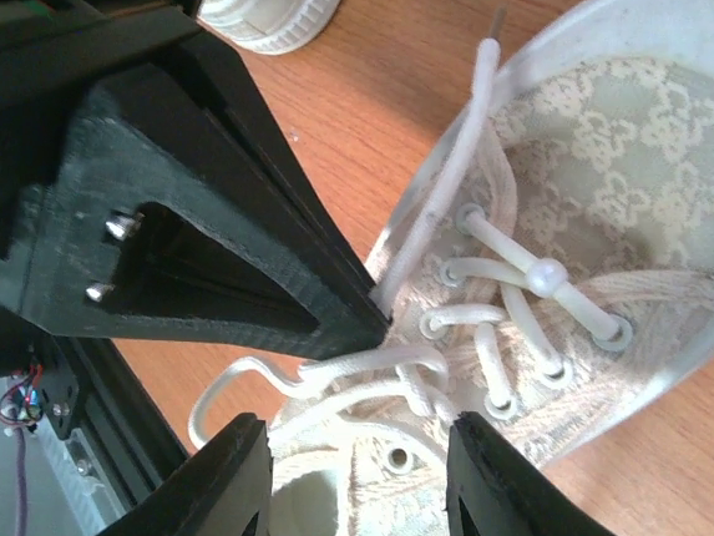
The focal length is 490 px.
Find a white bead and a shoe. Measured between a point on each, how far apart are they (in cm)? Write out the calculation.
White bead: pixel (546, 274), depth ≈ 11.5 cm
Shoe: pixel (607, 166), depth ≈ 12.6 cm
Gap across the image ≈ 3.4 cm
Depth gap = 12.6 - 11.5 = 1.1 cm
Total distance = sqrt(gap across the image^2 + depth gap^2) = sqrt(3.4^2 + 1.1^2) = 3.6 cm
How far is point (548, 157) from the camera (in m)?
0.136
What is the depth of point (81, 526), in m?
0.394
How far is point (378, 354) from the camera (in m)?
0.119
